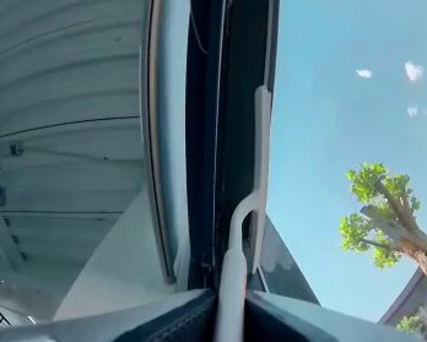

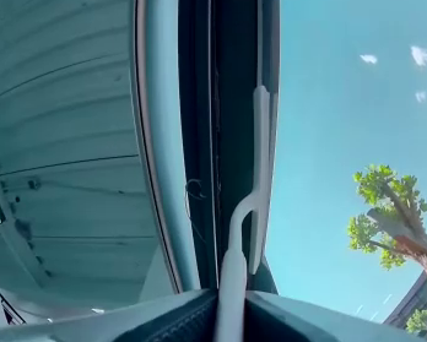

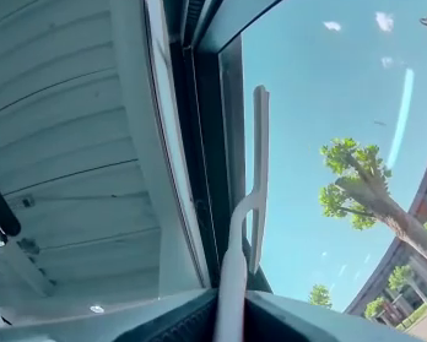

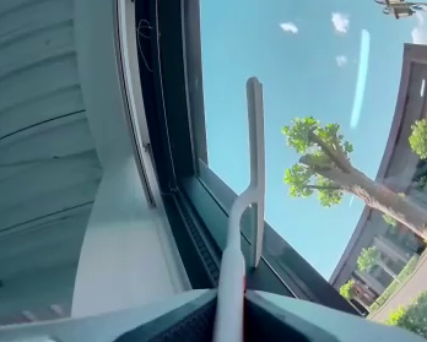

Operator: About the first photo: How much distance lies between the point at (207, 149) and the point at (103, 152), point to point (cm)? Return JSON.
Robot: {"answer_cm": 125.9}
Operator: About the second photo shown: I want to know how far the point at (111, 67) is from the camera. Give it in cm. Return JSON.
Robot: {"answer_cm": 109.7}
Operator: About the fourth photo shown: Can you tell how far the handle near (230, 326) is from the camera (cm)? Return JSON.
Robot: {"answer_cm": 7.4}
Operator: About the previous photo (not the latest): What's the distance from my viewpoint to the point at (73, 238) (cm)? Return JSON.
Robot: {"answer_cm": 154.9}
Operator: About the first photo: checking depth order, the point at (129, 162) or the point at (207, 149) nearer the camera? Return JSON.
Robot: {"answer": "point at (207, 149)"}
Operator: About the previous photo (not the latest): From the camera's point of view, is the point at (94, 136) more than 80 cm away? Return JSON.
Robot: {"answer": true}
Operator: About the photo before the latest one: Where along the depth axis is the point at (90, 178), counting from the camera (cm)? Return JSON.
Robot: {"answer_cm": 139.6}
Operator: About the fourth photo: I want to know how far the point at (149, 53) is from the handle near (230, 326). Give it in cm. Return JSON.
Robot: {"answer_cm": 45.6}
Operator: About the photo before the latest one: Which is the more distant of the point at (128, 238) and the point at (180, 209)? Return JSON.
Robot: {"answer": "point at (128, 238)"}
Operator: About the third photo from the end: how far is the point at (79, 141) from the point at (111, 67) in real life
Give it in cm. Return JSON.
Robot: {"answer_cm": 55.2}
